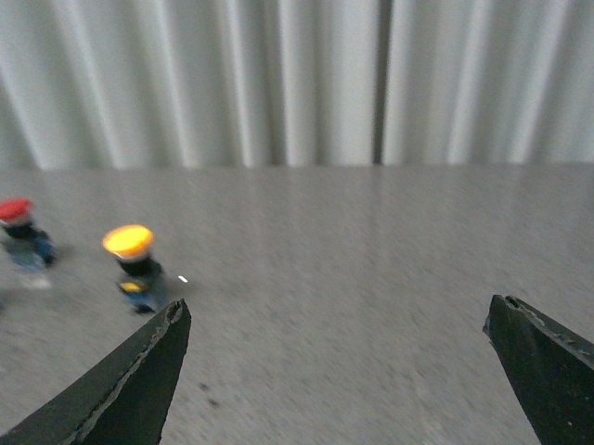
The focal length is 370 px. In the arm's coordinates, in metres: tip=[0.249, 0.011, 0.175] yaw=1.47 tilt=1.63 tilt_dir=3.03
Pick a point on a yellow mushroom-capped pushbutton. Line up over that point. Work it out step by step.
Yellow mushroom-capped pushbutton: pixel (131, 243)
Where the gripper would land: below the picture
Offset right in the picture: about -0.147 m
Offset up in the picture: about 0.183 m
Picture right, in the arm's axes = (cos(yaw), sin(yaw)) = (cos(1.47), sin(1.47)) = (0.101, 0.995)
Picture up, in the arm's axes = (-sin(yaw), cos(yaw)) = (-0.995, 0.101)
Move = offset right * picture right + offset up * picture up = -0.147 * (0.101, 0.995) + 0.183 * (-0.995, 0.101) = (-0.197, -0.128) m
Goal = tip + move = (0.249, 0.011) + (-0.197, -0.128) = (0.052, -0.117) m
Length of the move = sqrt((-0.197)^2 + (-0.128)^2) = 0.235 m
Lined up to begin with (within 0.02 m)? 0.235 >= 0.02, so no
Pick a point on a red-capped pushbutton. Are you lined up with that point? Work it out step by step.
Red-capped pushbutton: pixel (18, 220)
Where the gripper would land: below the picture
Offset right in the picture: about -0.303 m
Offset up in the picture: about 0.265 m
Picture right, in the arm's axes = (cos(yaw), sin(yaw)) = (cos(1.47), sin(1.47)) = (0.101, 0.995)
Picture up, in the arm's axes = (-sin(yaw), cos(yaw)) = (-0.995, 0.101)
Move = offset right * picture right + offset up * picture up = -0.303 * (0.101, 0.995) + 0.265 * (-0.995, 0.101) = (-0.294, -0.275) m
Goal = tip + move = (0.249, 0.011) + (-0.294, -0.275) = (-0.045, -0.264) m
Length of the move = sqrt((-0.294)^2 + (-0.275)^2) = 0.403 m
Lined up (within 0.02 m)? 0.403 >= 0.02, so no
